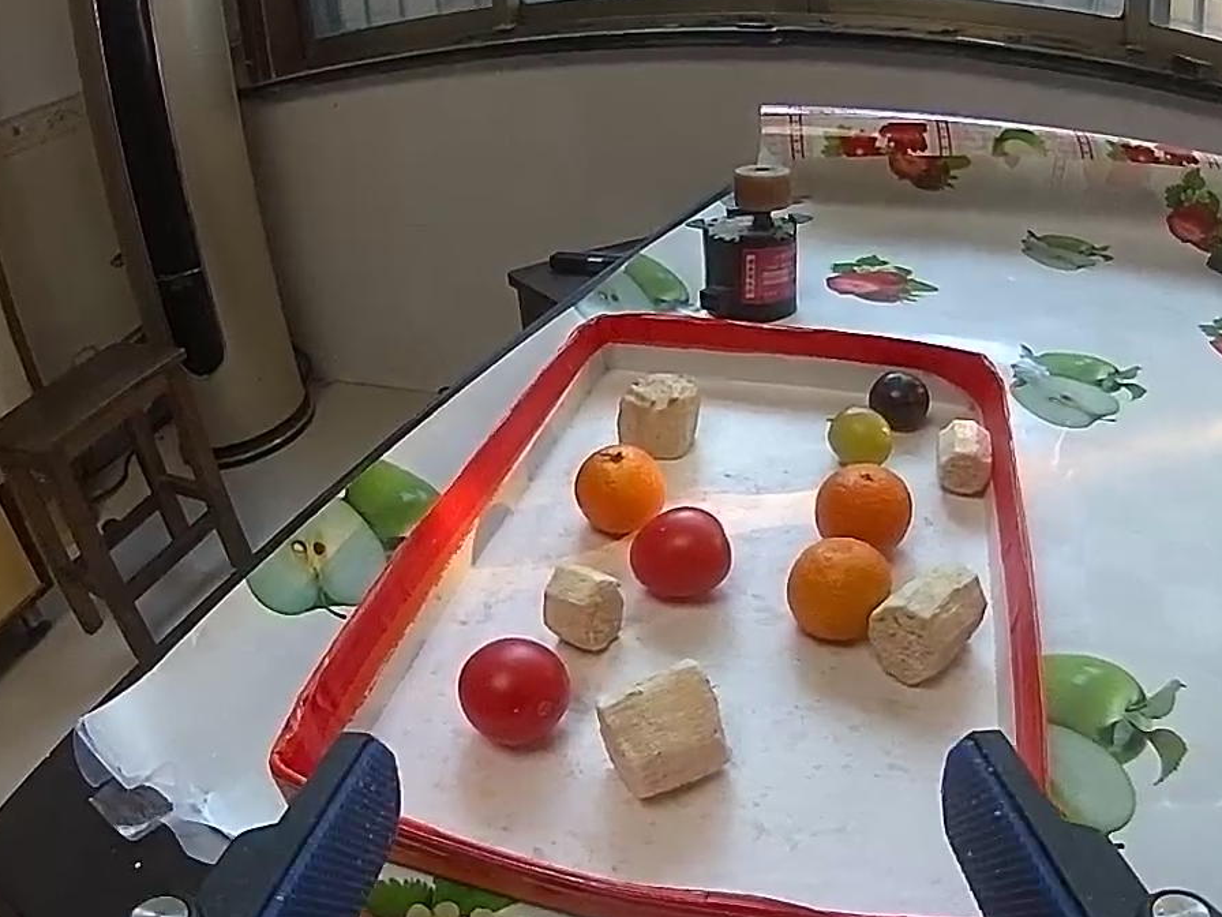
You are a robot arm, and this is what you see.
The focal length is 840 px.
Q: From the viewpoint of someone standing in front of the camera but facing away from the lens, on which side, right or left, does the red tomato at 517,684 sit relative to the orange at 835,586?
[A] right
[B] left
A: B
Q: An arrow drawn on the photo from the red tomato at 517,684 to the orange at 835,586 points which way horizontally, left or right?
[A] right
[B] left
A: A
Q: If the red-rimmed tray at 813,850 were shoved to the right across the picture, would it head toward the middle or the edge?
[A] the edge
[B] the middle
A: A
